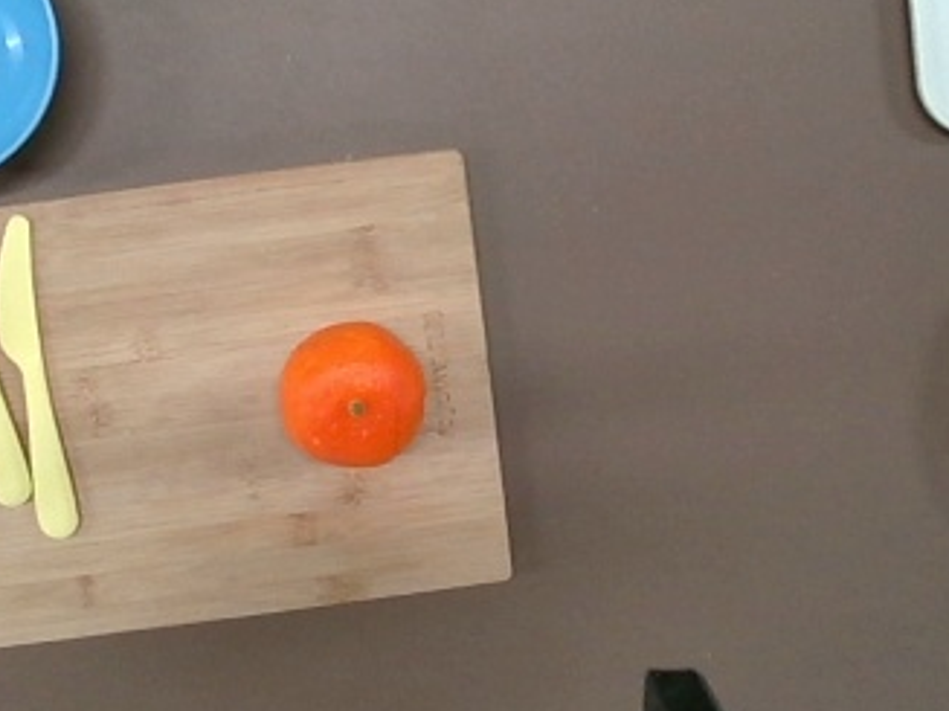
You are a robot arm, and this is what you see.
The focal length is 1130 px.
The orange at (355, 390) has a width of 72 mm.
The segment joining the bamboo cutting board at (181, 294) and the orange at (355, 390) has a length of 115 mm.
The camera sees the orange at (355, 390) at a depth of 547 mm.
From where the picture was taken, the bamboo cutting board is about 596 mm away.
